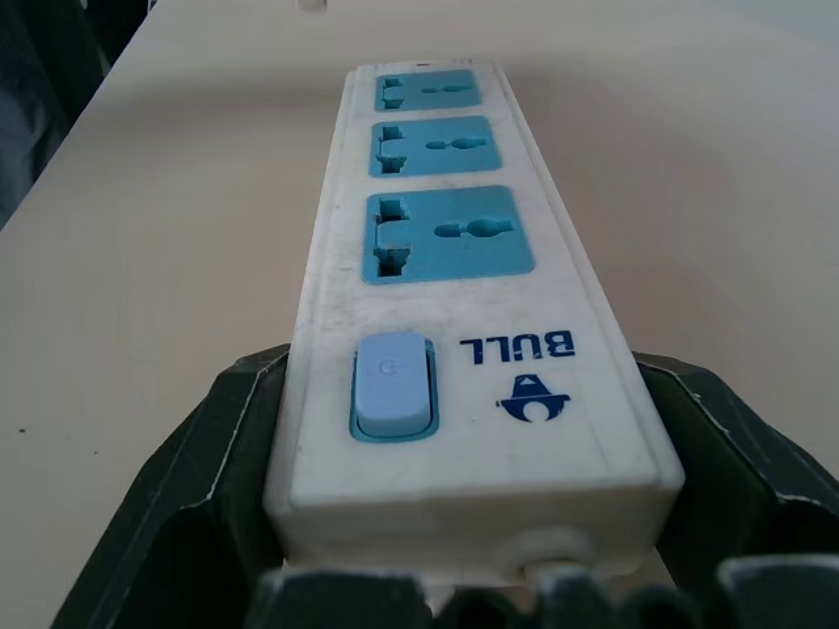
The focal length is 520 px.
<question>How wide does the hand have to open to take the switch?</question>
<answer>1.0 cm</answer>
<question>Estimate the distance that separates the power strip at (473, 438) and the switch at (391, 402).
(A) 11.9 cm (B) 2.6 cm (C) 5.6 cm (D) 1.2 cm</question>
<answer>D</answer>
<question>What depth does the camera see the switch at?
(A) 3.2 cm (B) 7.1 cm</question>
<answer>B</answer>
